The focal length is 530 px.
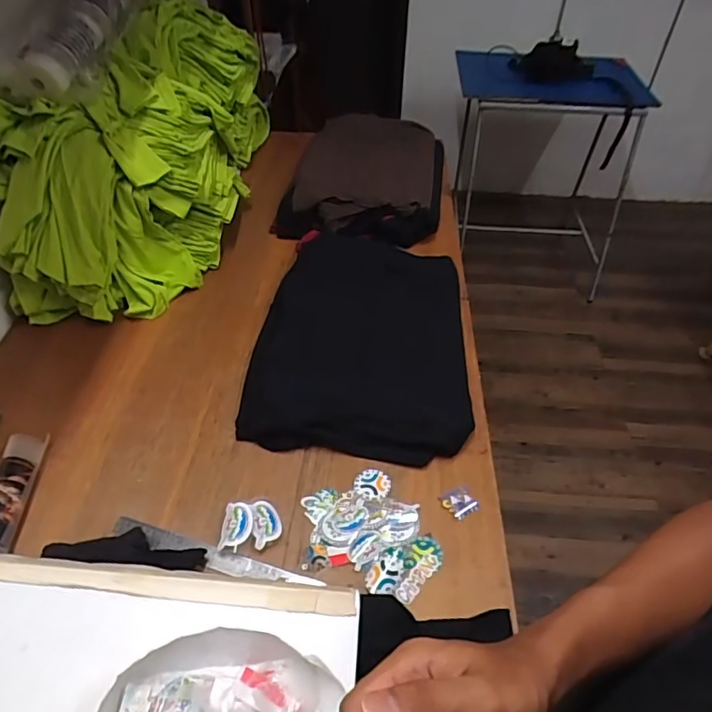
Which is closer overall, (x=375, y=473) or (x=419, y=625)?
(x=419, y=625)

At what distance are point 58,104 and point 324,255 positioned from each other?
556 mm

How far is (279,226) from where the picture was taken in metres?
1.22

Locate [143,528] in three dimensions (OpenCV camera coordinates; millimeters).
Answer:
(-296, 241, 735)

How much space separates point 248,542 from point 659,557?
0.51m

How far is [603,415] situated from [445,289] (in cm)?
117.0

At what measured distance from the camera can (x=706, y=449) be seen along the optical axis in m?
1.88

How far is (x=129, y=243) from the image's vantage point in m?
1.00

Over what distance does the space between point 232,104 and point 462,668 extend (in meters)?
1.34

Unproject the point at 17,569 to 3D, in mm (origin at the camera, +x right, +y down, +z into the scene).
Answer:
(-340, 214, 529)

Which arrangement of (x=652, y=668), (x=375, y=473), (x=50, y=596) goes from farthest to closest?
(x=375, y=473), (x=50, y=596), (x=652, y=668)

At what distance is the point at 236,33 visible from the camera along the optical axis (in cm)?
122.4

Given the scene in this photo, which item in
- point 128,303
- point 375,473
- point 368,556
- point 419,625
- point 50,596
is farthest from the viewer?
point 128,303

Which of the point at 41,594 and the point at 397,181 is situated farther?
the point at 397,181

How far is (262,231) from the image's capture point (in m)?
1.24

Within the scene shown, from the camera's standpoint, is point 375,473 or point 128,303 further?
point 128,303

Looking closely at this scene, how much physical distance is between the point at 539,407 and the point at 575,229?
1.19m

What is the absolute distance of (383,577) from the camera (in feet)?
2.28

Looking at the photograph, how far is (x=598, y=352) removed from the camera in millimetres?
2214

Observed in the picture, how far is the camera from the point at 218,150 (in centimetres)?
118.8

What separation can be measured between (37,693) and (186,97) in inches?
38.99

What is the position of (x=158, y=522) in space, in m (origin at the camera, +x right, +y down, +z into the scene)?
(-0.278, 0.234, 0.742)

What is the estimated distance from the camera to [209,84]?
1.22 m
